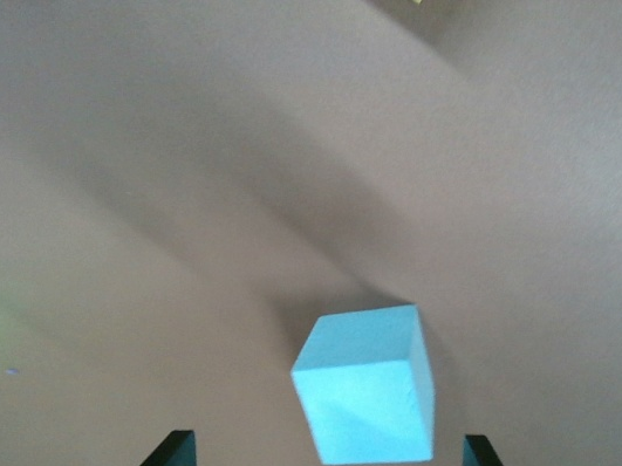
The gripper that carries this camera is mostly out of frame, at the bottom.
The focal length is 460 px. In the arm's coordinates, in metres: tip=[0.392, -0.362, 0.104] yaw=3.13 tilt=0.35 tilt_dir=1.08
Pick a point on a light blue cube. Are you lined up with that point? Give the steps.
Light blue cube: at (367, 386)
Spot straight below the gripper: (355, 373)
Gap right in the picture ≈ 0.005 m
Gap up in the picture ≈ -0.007 m
Picture right, in the arm's axes = (cos(yaw), sin(yaw)) = (cos(3.13), sin(3.13)) = (-1.000, 0.012)
Picture up, in the arm's axes = (-sin(yaw), cos(yaw)) = (-0.012, -1.000)
Move = gap right * picture right + gap up * picture up = 0.005 * (-1.000, 0.012) + (-0.007) * (-0.012, -1.000) = (-0.005, 0.007) m
New position = tip + move = (0.392, -0.362) + (-0.005, 0.007) = (0.387, -0.355) m
Distance to move = sqrt((-0.005)^2 + 0.007^2) = 0.009 m
Lined up (within 0.02 m)? 0.009 < 0.02, so yes
